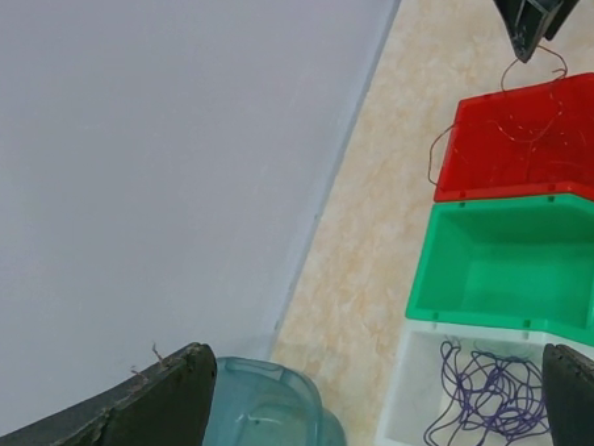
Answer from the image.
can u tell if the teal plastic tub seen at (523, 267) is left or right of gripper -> Right
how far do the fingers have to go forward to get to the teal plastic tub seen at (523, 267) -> 29.9cm
